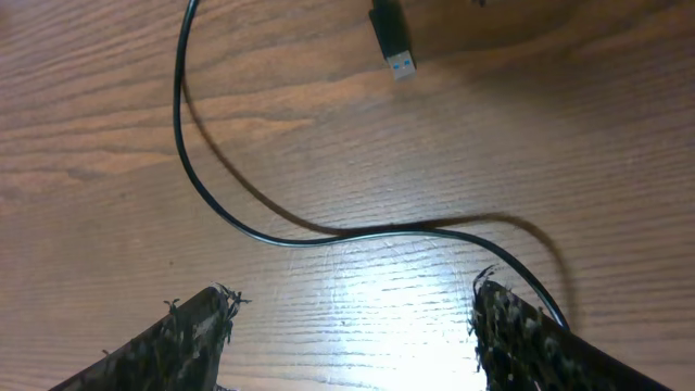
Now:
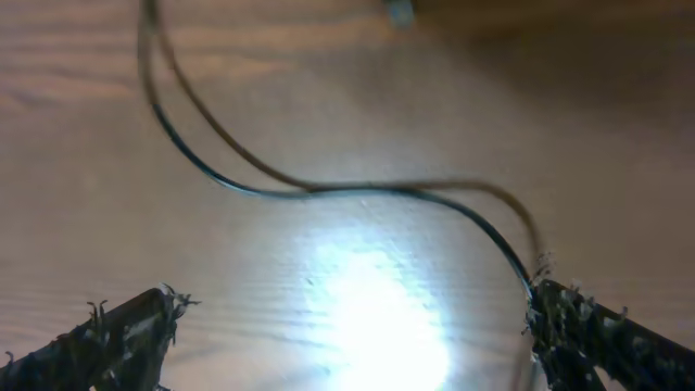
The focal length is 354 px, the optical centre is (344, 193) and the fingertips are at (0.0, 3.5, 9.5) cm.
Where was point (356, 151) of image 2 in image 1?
[378, 195]
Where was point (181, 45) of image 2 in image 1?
[208, 113]
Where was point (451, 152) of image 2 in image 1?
[469, 188]
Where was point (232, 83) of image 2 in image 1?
[257, 142]
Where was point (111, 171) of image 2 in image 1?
[154, 231]
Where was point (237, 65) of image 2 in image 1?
[259, 126]
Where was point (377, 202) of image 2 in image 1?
[400, 242]
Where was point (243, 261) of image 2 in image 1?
[280, 307]
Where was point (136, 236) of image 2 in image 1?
[180, 290]
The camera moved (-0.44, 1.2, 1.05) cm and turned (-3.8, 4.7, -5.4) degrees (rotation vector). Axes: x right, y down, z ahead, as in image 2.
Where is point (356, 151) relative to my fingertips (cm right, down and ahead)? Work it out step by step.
Match in image 1: (378, 195)
Lens distortion: small
With the camera's turn undone = (378, 195) rotated by (3.8, -4.7, 5.4) degrees = (350, 173)
Shift in y = 173 - 151 = 22 px
Pixels from centre = 173 - 193 = -20 px
Depth = (focal length * move down - pixels from centre * move ahead) / shift = (354 * 1.2 - (-20) * 1.05) / 22 = (424.8 - (-21)) / 22 = 445.8 / 22 = 20.3 cm
Right of the camera = (x - centre x) * depth / focal length = (356 - 344) * 20.3 / 354 = 0.7 cm
Down from the camera = (y - centre y) * depth / focal length = (151 - 193) * 20.3 / 354 = -2.4 cm
Offset = (right, down, depth) - fingertips = (0.7, -2.4, 20.3) - (0.0, 3.5, 9.5) = (0.7, -5.9, 10.8) cm
Between the fingers? no
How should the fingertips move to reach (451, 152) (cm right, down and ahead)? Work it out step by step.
Match in image 1: (469, 188)
Lens distortion: small
With the camera's turn undone = (469, 188) rotated by (3.8, -4.7, 5.4) degrees = (438, 175)
Shift in y = 175 - 152 = 23 px
Pixels from centre = 175 - 193 = -18 px
Depth = (focal length * move down - pixels from centre * move ahead) / shift = (354 * 1.2 - (-18) * 1.05) / 23 = (424.8 - (-18.9)) / 23 = 443.7 / 23 = 19.3 cm
Right of the camera = (x - centre x) * depth / focal length = (451 - 344) * 19.3 / 354 = 5.8 cm
Down from the camera = (y - centre y) * depth / focal length = (152 - 193) * 19.3 / 354 = -2.2 cm
Offset = (right, down, depth) - fingertips = (5.8, -2.2, 19.3) - (0.0, 3.5, 9.5) = (5.8, -5.7, 9.8) cm
Between the fingers? no
